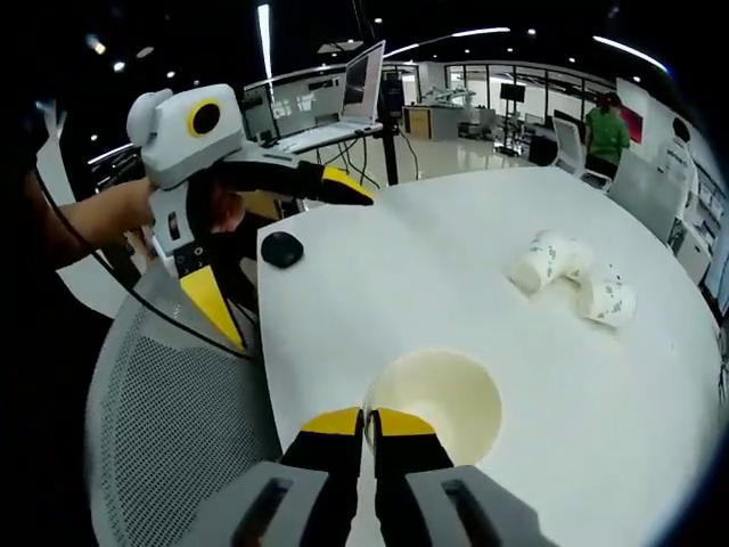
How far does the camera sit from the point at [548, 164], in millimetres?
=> around 2577 mm
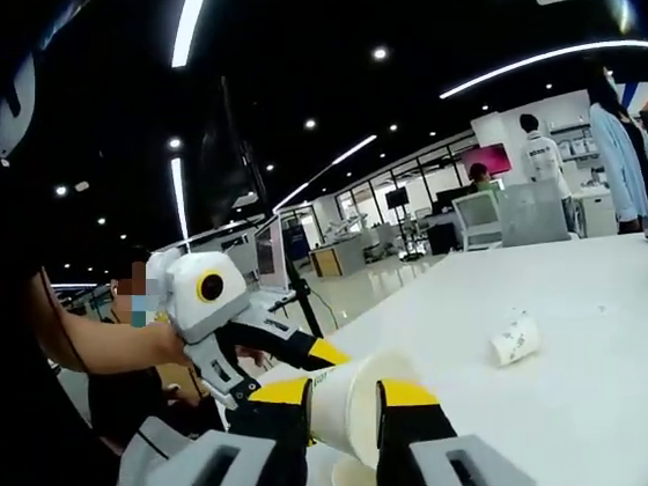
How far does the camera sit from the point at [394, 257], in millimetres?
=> around 5375 mm
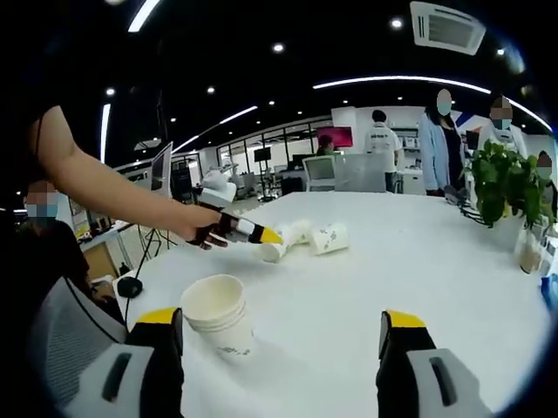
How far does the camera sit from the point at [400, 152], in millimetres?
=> around 2141 mm
